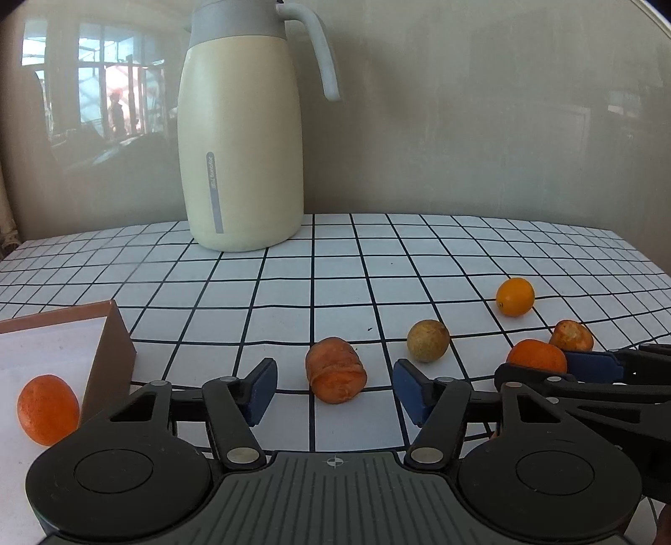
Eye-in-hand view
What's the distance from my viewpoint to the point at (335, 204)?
42.3cm
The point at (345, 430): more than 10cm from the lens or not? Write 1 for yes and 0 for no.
1
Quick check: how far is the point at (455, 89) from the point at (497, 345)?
34.2cm
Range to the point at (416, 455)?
6.1cm
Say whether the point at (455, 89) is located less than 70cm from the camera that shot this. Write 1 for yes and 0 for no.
1
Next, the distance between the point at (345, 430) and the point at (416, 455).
9.5cm
